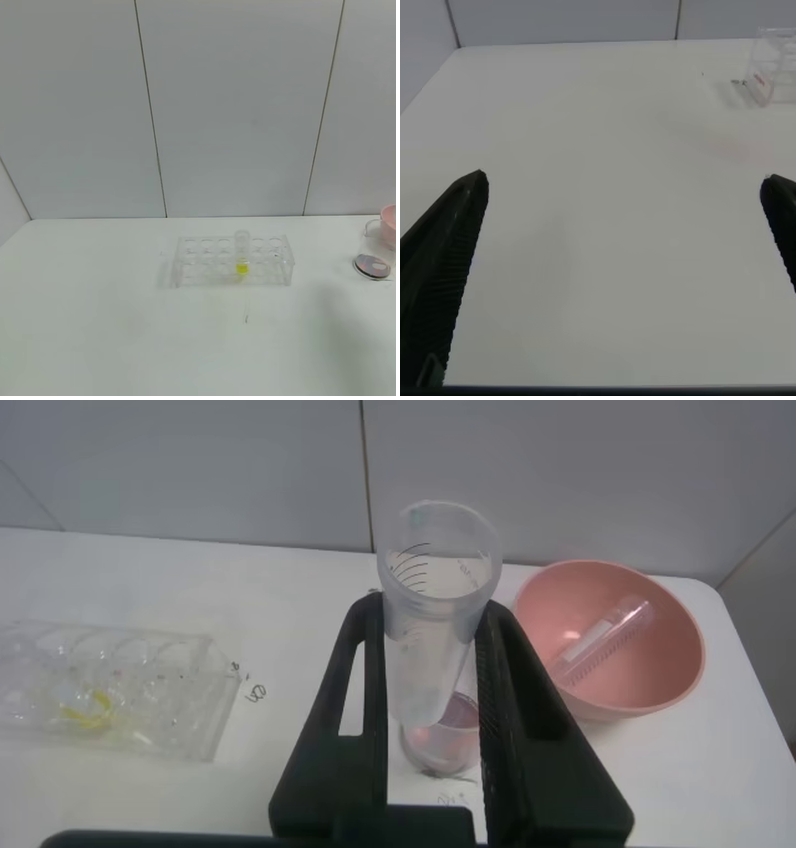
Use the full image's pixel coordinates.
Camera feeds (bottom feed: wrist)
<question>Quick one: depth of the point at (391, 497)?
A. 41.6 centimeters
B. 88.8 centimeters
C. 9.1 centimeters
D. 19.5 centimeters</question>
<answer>A</answer>
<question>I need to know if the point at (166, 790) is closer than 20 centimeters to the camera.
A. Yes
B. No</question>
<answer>B</answer>
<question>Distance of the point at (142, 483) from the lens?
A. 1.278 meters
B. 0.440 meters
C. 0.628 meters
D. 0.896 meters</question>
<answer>B</answer>
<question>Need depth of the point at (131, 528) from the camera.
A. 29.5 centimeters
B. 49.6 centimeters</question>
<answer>B</answer>
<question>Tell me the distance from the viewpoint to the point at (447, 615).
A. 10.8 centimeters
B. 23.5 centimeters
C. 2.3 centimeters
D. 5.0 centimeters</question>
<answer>A</answer>
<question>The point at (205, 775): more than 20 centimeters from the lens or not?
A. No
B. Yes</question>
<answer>B</answer>
